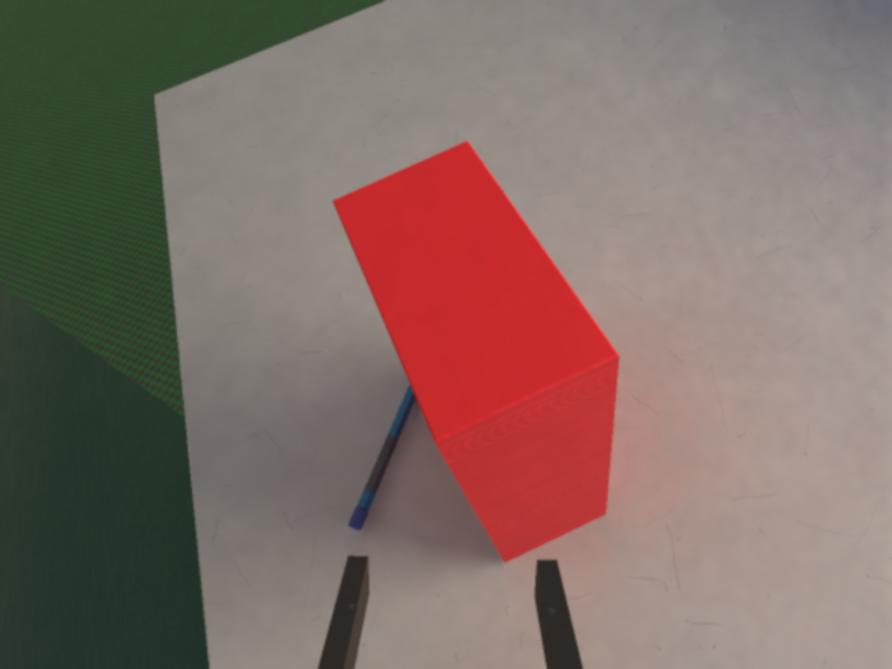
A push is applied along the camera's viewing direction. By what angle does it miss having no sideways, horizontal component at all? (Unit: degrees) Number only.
34
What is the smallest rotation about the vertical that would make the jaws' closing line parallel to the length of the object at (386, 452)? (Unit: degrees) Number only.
71
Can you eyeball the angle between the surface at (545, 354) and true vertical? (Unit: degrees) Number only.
90
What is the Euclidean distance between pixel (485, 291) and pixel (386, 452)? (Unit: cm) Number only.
20.8
